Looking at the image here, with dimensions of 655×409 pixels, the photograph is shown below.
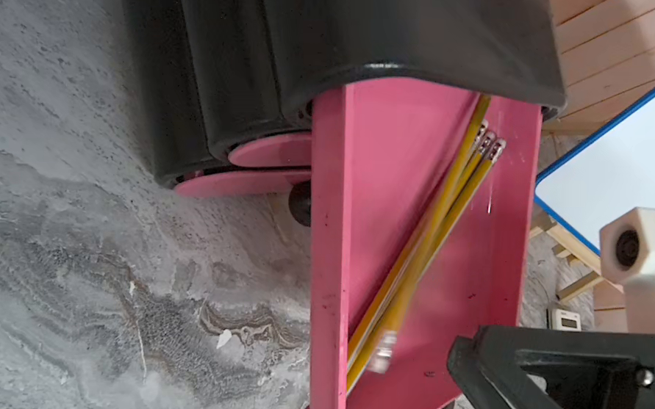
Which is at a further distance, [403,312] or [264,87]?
[403,312]

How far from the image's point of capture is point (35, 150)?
0.270 m

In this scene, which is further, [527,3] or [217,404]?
[217,404]

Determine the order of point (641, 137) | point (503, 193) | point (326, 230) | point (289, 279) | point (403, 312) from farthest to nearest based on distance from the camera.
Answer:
point (641, 137), point (289, 279), point (503, 193), point (403, 312), point (326, 230)

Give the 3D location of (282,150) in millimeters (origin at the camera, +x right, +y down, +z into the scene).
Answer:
(-20, -24, 251)

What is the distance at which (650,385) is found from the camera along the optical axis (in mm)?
155

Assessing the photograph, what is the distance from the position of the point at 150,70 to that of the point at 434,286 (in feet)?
0.632

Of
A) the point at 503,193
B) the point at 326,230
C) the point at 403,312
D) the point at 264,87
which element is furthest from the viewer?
the point at 503,193

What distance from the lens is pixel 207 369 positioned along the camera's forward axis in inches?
11.78

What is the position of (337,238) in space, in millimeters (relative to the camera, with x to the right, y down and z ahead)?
(5, 14, 201)

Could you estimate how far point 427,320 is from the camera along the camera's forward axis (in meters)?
0.292

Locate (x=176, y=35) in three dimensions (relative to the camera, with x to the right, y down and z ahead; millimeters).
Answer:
(-73, -77, 267)

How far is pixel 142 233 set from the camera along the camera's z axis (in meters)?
0.294

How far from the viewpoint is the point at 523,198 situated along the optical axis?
30.4 cm

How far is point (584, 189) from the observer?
0.453m

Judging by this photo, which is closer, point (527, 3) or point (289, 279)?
point (527, 3)

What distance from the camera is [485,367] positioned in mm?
165

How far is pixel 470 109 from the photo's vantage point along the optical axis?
0.968 ft

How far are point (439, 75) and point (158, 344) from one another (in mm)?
205

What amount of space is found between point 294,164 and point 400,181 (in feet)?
0.205

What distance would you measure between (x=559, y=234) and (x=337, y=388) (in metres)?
0.358

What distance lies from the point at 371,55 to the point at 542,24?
13.9cm
